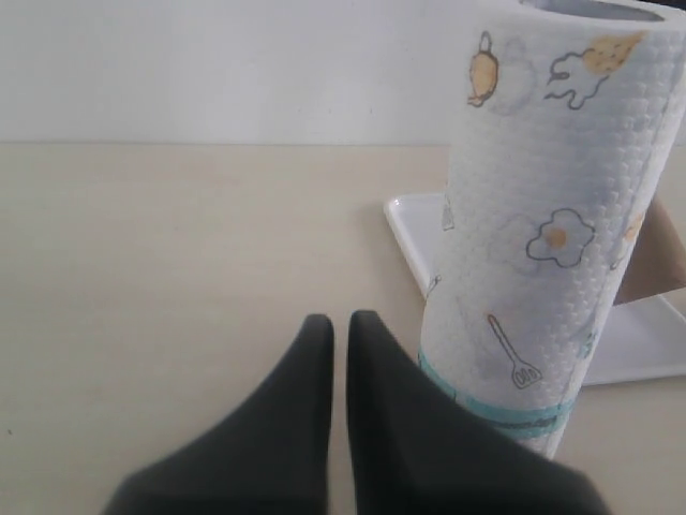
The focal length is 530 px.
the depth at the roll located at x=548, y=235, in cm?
About 19 cm from the camera.
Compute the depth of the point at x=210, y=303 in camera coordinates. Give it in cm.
40 cm from the camera.
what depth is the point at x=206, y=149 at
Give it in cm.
Roughly 64 cm.
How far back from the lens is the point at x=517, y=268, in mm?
Around 204 mm.
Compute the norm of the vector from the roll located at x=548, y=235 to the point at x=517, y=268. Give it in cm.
Somewhere around 2 cm.
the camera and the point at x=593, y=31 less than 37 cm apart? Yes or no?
yes
